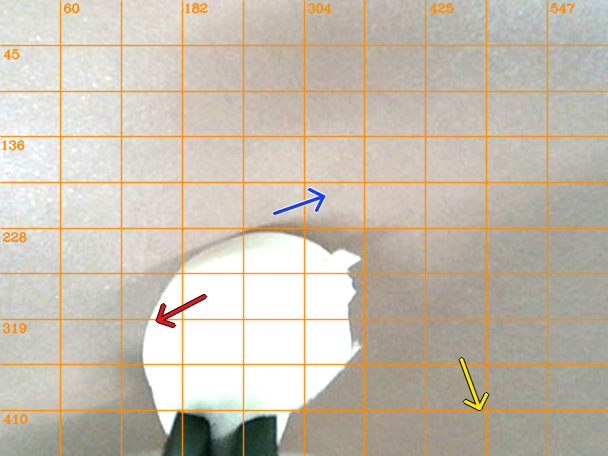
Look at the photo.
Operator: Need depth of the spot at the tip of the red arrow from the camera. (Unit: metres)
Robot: 0.151 m.
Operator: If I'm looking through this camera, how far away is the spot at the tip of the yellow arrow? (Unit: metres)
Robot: 0.179 m.
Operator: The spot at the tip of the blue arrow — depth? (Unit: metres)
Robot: 0.167 m.
